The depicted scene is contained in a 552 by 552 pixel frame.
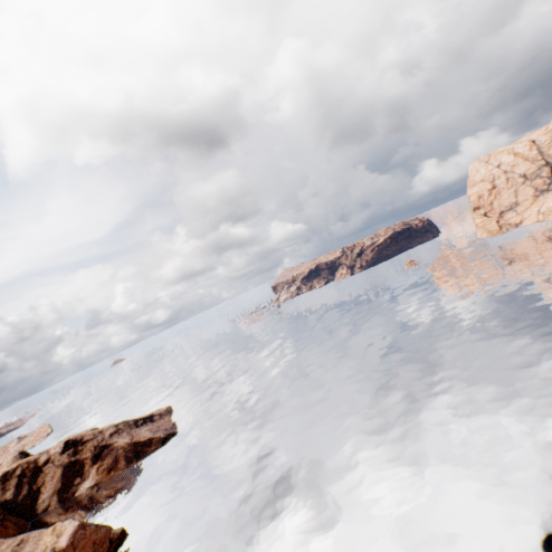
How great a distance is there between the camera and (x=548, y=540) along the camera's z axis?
26253mm

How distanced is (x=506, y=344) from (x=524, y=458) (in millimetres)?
24235

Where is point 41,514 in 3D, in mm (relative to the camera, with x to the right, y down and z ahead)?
(-44631, 45450, 67171)

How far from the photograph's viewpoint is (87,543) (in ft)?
131

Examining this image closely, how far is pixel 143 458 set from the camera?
2833 inches

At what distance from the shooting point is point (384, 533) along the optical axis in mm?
32182

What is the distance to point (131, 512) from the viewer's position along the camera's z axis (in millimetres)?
53818

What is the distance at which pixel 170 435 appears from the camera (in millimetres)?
75772

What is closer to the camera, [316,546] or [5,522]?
[316,546]

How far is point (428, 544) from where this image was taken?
29.6 m

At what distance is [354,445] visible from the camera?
46338 millimetres

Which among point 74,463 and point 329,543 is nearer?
point 329,543

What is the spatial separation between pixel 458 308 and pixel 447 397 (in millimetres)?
33927

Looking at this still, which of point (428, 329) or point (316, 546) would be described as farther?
point (428, 329)

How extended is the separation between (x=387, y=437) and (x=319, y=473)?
369 inches

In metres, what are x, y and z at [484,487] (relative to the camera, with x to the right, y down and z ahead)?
(18.02, 18.46, 32.48)

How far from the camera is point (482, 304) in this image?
73.3 meters

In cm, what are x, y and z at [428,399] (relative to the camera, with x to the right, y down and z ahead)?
(2019, 1653, 4913)

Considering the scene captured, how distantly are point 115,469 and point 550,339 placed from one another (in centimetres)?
7798

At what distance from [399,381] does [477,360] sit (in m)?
11.5

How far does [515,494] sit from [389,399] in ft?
75.5

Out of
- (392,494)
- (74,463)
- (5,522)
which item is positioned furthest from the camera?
(74,463)

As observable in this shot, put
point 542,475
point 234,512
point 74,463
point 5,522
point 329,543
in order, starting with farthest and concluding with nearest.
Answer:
1. point 74,463
2. point 5,522
3. point 234,512
4. point 329,543
5. point 542,475
